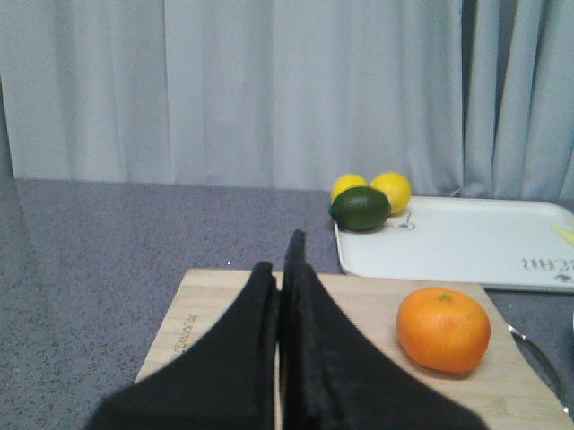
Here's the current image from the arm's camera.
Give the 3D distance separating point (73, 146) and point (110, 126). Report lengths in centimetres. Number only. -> 8.4
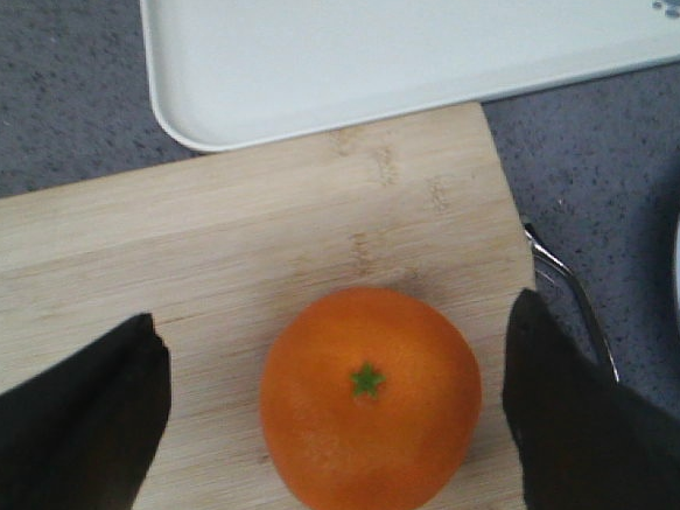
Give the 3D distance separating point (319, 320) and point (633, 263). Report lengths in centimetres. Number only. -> 15.5
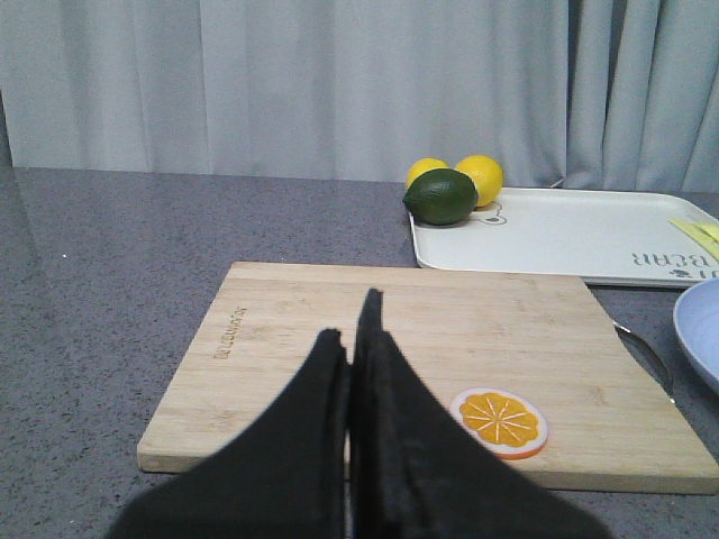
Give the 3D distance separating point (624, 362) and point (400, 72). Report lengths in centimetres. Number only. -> 51.4
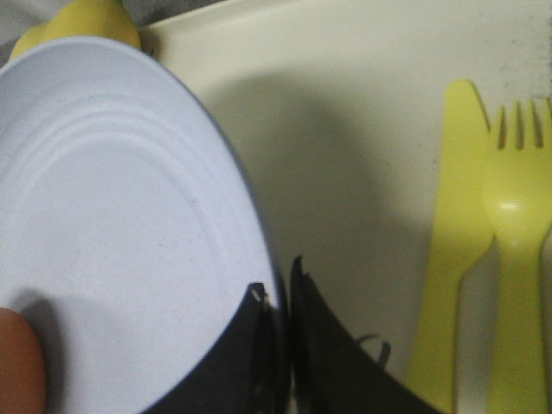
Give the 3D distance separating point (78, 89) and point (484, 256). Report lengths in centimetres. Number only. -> 17.2
